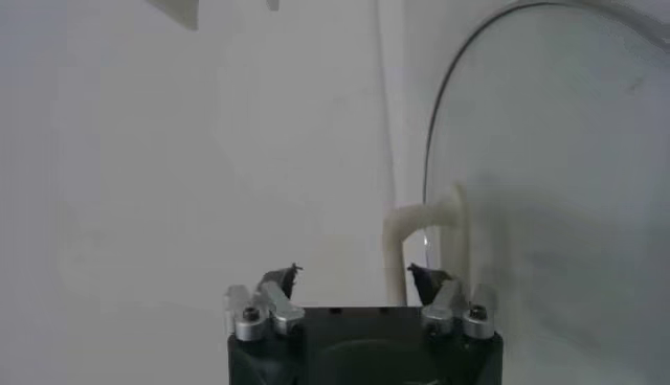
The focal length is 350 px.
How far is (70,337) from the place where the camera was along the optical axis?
47.7 centimetres

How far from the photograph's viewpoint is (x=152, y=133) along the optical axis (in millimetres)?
475

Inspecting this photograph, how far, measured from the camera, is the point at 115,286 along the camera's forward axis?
481 millimetres

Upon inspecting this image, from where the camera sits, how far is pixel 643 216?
0.380 feet

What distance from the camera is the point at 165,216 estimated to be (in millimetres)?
484

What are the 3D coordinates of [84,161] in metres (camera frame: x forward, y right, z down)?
(0.468, -0.346, -0.044)

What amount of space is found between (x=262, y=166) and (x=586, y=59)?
418mm

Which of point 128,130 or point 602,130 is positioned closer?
point 602,130

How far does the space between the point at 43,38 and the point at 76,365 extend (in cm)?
45.1

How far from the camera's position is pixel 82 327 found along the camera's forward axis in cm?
47.8

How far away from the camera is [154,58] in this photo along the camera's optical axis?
0.470 m

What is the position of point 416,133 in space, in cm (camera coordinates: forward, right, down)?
(36.7, 8.5, -6.5)

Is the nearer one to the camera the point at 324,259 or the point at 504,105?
the point at 504,105

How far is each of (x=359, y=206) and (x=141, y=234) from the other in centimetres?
31.2

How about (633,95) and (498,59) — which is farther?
(498,59)

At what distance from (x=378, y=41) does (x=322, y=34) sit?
8.0 centimetres

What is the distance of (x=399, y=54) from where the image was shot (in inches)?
15.47
